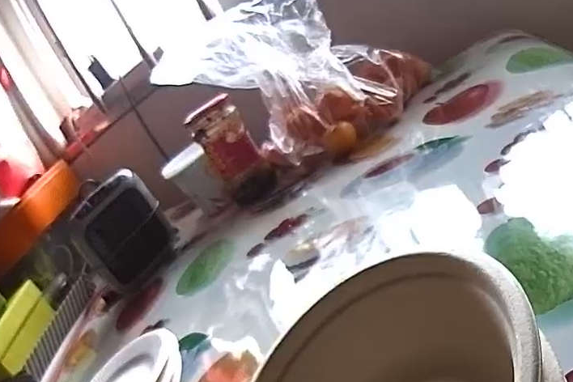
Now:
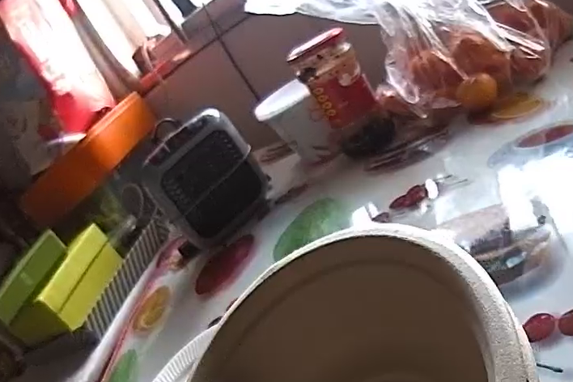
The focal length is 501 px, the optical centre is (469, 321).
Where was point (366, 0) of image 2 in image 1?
[248, 67]
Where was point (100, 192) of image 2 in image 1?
[34, 252]
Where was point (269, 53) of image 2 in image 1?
[174, 119]
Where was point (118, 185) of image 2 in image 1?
[50, 246]
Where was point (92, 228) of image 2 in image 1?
[28, 284]
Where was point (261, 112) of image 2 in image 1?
[166, 171]
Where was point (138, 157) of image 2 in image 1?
[65, 216]
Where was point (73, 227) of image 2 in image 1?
[11, 284]
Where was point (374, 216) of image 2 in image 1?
[252, 247]
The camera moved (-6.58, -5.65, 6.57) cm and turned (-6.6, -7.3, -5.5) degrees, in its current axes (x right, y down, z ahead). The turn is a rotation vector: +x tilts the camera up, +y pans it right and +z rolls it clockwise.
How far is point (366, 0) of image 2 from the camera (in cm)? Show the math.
In image 1: (248, 67)
Lens distortion: too large to triangulate
Depth: about 45.0 cm
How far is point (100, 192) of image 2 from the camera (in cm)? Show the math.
In image 1: (34, 252)
Lens distortion: too large to triangulate
Depth: about 62.5 cm
